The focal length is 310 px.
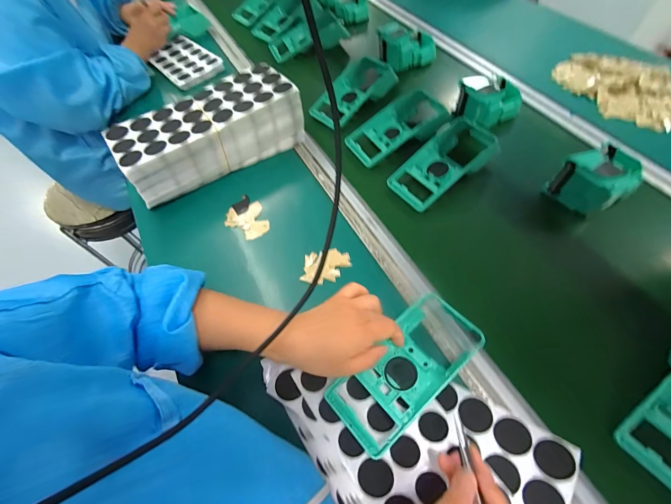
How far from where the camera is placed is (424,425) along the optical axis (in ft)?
1.06

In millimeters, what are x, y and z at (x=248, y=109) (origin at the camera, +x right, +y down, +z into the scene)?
(-141, -232, 509)

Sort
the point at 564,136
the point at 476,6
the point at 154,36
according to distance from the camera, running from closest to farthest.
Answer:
the point at 564,136 → the point at 154,36 → the point at 476,6

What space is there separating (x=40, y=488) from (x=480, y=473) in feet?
0.95

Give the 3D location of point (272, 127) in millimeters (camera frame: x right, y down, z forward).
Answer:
(-111, -217, 545)

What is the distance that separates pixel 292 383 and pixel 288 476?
10.5 centimetres

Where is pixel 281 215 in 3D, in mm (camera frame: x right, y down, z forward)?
(-98, -67, 570)

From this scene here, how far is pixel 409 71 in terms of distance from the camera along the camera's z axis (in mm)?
711

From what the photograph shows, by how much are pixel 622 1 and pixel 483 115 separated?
5.276 ft

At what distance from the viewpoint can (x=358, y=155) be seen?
1.853ft

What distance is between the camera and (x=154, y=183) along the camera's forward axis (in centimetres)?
48.7

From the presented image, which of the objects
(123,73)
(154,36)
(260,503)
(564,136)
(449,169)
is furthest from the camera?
(154,36)

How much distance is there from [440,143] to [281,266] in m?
0.35

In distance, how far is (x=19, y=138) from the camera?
0.64 m

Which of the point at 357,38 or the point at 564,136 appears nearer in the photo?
the point at 564,136

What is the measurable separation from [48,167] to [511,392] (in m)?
0.98

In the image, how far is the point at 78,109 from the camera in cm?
62.0

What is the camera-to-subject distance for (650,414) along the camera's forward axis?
0.32m

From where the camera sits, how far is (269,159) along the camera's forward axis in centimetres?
57.6

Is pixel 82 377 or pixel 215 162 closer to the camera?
pixel 82 377

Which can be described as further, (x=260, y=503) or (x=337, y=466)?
(x=337, y=466)

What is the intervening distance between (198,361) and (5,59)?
644 mm

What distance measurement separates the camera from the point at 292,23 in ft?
2.60
